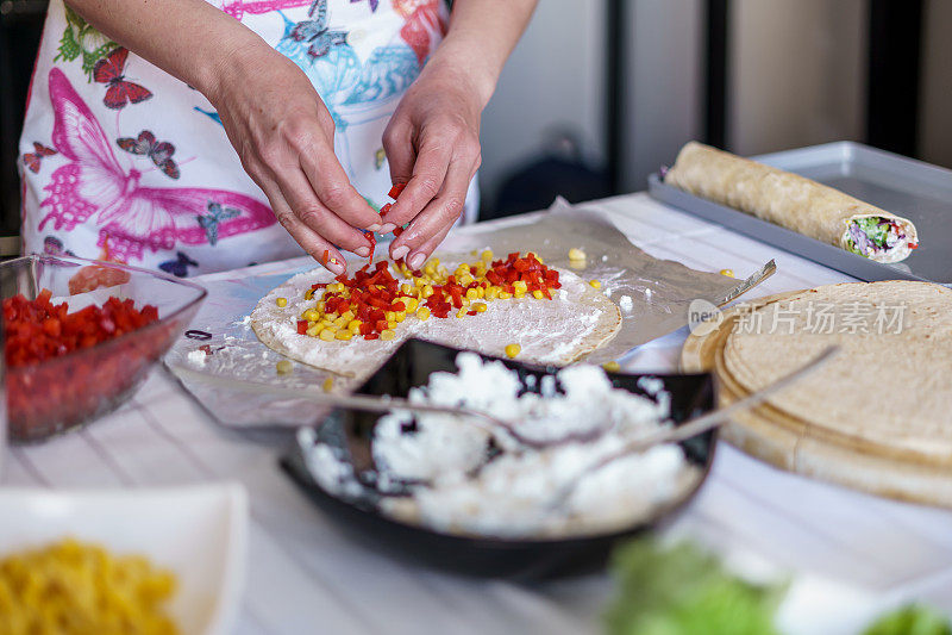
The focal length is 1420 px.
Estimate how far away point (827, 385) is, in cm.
80.0
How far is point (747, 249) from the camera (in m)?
1.070
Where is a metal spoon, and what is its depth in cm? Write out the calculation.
Pixel: (697, 423)
Endpoints: (550, 504), (838, 352)
Size in pixels = √((838 − 550)² + (504 − 352)²) = 326 px
True size ≈ 16.5 cm
Depth = focal length × true size / size in pixels = 1420 × 16.5 / 326 = 71.9 cm
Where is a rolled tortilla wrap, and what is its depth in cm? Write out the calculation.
Pixel: (793, 201)
Endpoints: (676, 161), (916, 247)
Size in pixels = √((916 − 676)² + (247 − 161)²) = 255 px
True size ≈ 19.4 cm
Depth = focal length × true size / size in pixels = 1420 × 19.4 / 255 = 108.0 cm
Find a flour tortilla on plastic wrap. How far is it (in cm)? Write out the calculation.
Pixel: (476, 331)
Endpoints: (255, 331), (619, 324)
Size in pixels = √((619 − 255)² + (331 − 324)²) = 364 px
True size ≈ 23.9 cm
Depth = focal length × true size / size in pixels = 1420 × 23.9 / 364 = 93.2 cm
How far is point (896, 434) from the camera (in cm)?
75.4
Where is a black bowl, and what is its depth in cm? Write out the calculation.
Pixel: (492, 547)
Endpoints: (299, 483), (709, 468)
Size in pixels = √((709 − 299)² + (483 − 468)²) = 410 px
True size ≈ 19.7 cm
Depth = focal length × true size / size in pixels = 1420 × 19.7 / 410 = 68.2 cm
